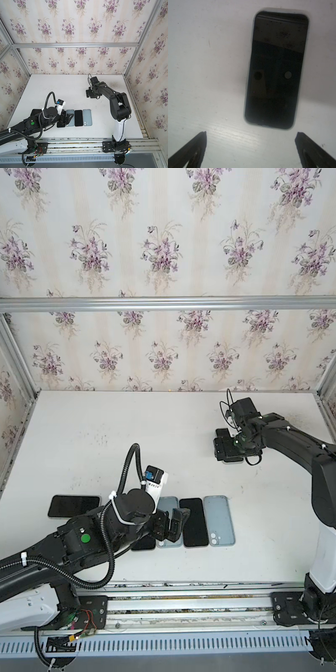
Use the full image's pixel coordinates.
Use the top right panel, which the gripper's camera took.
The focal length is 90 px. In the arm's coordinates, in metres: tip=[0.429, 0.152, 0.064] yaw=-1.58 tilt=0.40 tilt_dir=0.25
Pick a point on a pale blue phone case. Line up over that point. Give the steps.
Pale blue phone case: at (295, 100)
Where the gripper would land: (252, 116)
Gap right in the image ≈ 0.061 m
Gap up in the image ≈ 0.025 m
Image right, in the arm's axes = (cos(yaw), sin(yaw)) = (cos(-1.58), sin(-1.58)) = (-0.009, -1.000)
Image up, in the arm's axes = (-sin(yaw), cos(yaw)) = (1.000, -0.009)
Move = gap right · image right + gap up · image up = 0.061 · (-0.009, -1.000) + 0.025 · (1.000, -0.009) = (0.024, -0.061) m
Target = tip + move = (0.429, 0.152) + (0.024, -0.061) = (0.453, 0.091) m
Distance to move = √(0.024² + (-0.061)²) = 0.066 m
Already lined up (within 0.02 m)? 0.066 ≥ 0.02, so no
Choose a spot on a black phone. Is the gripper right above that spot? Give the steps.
Black phone: at (275, 69)
Where the gripper would land: (252, 116)
Gap right in the image ≈ 0.032 m
Gap up in the image ≈ 0.065 m
Image right, in the arm's axes = (cos(yaw), sin(yaw)) = (cos(-1.58), sin(-1.58)) = (-0.009, -1.000)
Image up, in the arm's axes = (-sin(yaw), cos(yaw)) = (1.000, -0.009)
Move = gap right · image right + gap up · image up = 0.032 · (-0.009, -1.000) + 0.065 · (1.000, -0.009) = (0.065, -0.033) m
Target = tip + move = (0.429, 0.152) + (0.065, -0.033) = (0.494, 0.119) m
Distance to move = √(0.065² + (-0.033)²) = 0.073 m
Lined up (within 0.02 m)? 0.073 ≥ 0.02, so no
